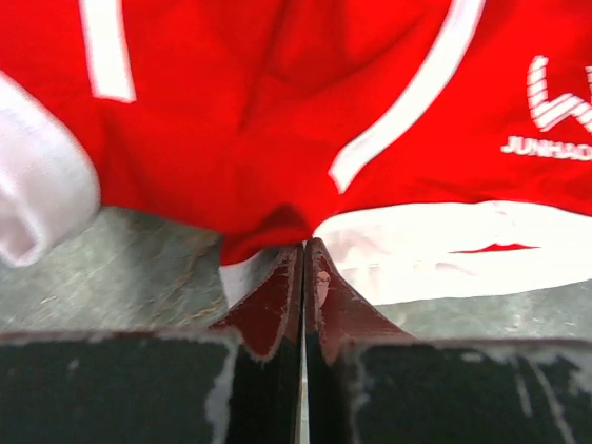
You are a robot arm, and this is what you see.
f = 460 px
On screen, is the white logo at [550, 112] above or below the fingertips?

In the picture, the white logo at [550, 112] is above the fingertips.

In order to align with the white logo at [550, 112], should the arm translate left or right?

Right, that's it.

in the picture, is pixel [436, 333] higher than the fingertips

No.

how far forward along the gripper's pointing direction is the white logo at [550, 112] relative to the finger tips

Estimated 5.5 cm.

